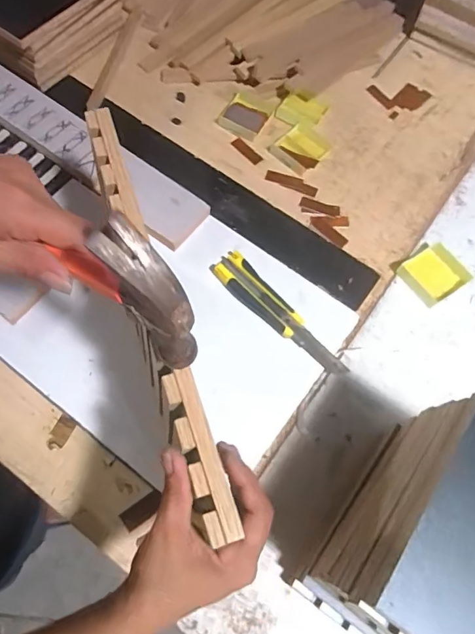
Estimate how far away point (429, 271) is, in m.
0.567
